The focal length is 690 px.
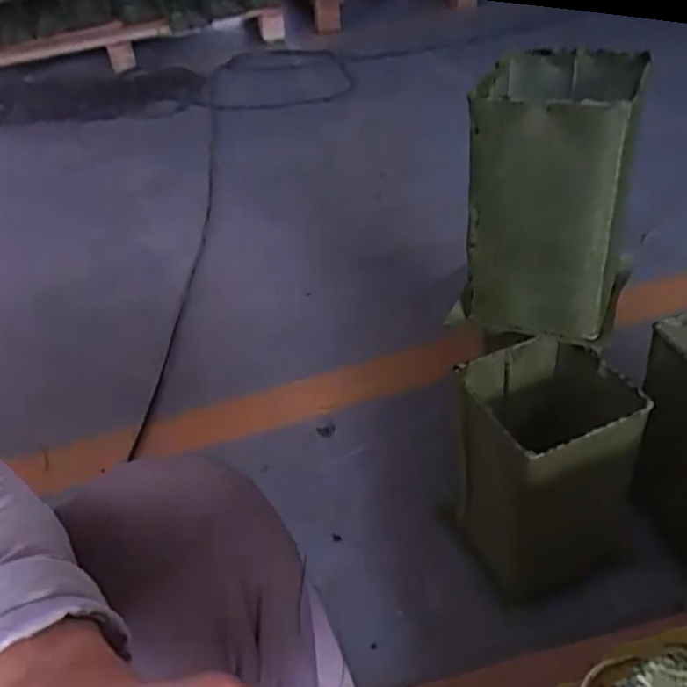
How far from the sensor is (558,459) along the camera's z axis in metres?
0.64

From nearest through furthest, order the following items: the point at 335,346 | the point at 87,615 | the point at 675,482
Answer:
the point at 87,615, the point at 675,482, the point at 335,346

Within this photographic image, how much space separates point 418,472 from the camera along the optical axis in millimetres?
904

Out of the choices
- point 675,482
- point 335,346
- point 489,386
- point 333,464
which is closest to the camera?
point 675,482

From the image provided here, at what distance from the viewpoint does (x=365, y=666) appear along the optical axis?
2.480 feet

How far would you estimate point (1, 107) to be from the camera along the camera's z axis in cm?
251.5

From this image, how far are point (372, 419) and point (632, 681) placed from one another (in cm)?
89.0

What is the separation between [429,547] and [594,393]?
269 mm

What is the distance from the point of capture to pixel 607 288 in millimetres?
739

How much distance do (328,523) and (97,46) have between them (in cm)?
205.3

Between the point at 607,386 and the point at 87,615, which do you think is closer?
the point at 87,615

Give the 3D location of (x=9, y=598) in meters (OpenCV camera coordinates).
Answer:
(-0.112, 0.085, 0.231)

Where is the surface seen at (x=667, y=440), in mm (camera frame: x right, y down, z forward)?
(310, 93, 662)

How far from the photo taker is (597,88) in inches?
28.79

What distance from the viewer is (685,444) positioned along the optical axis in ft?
2.15

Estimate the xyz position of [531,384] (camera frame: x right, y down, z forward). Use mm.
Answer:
(218, 47, 803)

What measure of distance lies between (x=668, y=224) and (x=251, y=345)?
2.991ft

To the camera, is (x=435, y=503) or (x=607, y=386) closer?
(x=607, y=386)

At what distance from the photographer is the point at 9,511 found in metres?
0.30

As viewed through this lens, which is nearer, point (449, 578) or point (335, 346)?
point (449, 578)

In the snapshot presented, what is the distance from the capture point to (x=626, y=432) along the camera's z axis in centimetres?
64.7

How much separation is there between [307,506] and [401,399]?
0.732ft

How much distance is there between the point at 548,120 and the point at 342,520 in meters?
0.54
